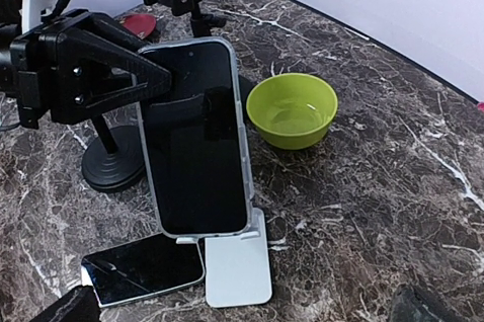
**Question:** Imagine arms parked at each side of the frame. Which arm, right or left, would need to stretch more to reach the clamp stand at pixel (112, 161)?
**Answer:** Right.

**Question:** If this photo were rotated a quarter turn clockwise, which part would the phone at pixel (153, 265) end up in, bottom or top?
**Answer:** Top.

